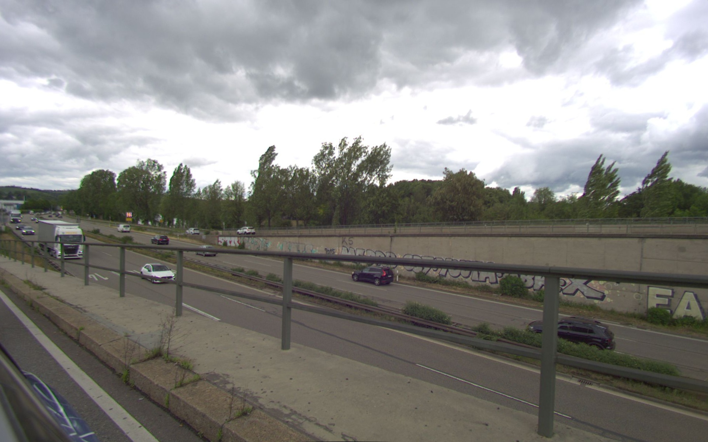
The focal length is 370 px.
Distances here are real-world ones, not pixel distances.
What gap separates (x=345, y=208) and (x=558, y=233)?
137ft

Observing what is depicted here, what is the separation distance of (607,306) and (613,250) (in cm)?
415

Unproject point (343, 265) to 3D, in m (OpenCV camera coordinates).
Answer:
(-0.61, 5.46, 45.62)

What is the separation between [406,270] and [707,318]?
23.2 metres

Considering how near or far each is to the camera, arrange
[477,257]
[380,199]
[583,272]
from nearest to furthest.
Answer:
[583,272] < [477,257] < [380,199]

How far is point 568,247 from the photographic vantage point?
2945cm

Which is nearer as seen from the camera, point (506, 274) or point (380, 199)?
point (506, 274)

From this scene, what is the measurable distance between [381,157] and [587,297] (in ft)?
139

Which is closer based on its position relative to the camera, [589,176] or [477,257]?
[477,257]

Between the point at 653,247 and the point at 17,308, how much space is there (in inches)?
1327

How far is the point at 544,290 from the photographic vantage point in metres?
30.5

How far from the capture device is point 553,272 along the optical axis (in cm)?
3010

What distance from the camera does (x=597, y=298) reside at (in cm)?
2821

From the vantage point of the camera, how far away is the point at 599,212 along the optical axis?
37.8 meters

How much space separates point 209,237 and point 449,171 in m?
47.1

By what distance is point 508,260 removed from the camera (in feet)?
107

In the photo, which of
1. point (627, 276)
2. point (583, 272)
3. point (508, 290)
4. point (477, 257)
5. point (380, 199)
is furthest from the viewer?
point (380, 199)

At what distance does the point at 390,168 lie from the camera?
6997 centimetres

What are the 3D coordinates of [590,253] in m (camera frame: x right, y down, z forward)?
(18.69, 2.54, 28.42)

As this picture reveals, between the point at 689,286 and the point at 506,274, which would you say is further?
the point at 506,274

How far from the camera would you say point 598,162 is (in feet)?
122

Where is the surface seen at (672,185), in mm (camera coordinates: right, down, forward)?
(30076, -3071, 34138)

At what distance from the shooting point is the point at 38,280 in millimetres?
9975
